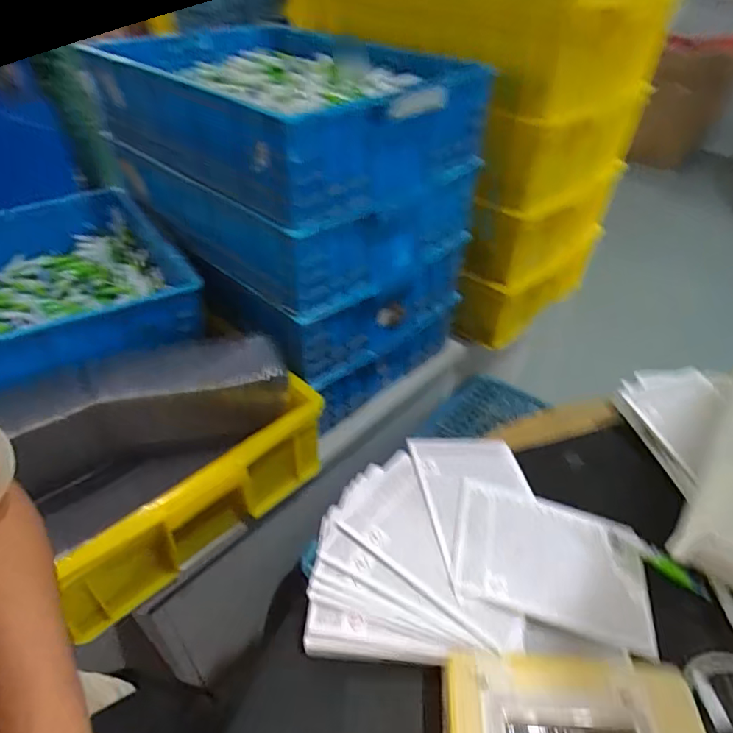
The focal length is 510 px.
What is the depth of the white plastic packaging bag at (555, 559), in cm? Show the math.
Edge pixels: (462, 482), (657, 658)
Actual span ≈ 23.0 cm
Apparent span = √((657 − 462)² + (658 − 482)²) = 263 px
Depth = focal length × actual span / apparent span = 510 × 23.0 / 263 = 44.6 cm
